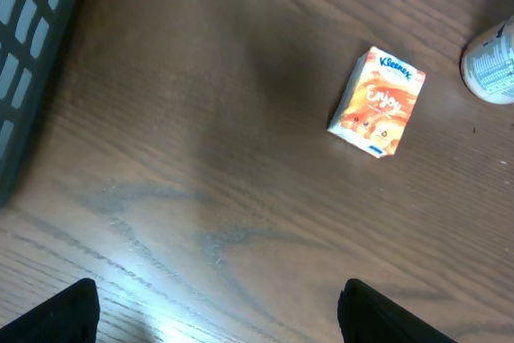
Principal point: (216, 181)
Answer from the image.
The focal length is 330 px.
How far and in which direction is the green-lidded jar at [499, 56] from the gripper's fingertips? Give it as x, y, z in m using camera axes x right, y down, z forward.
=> (0.220, -0.131, 0.155)
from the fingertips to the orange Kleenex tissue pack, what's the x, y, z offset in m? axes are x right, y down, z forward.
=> (0.120, -0.084, 0.154)
